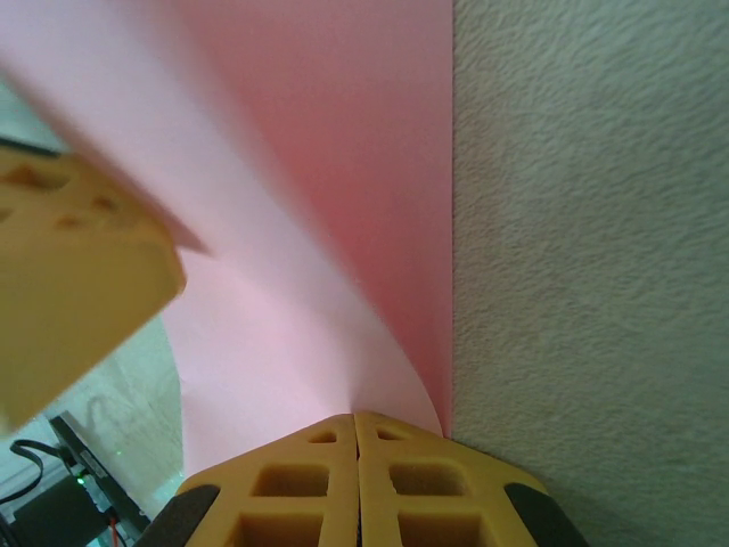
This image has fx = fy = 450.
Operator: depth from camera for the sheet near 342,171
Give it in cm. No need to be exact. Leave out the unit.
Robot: 7
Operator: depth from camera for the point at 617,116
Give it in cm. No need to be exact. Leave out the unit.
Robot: 4
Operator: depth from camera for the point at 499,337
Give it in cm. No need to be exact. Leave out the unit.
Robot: 6
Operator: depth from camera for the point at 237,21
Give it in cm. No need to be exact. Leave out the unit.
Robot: 7
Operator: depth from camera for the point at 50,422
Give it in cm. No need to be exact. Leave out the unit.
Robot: 47
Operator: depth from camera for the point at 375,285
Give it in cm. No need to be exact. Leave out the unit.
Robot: 7
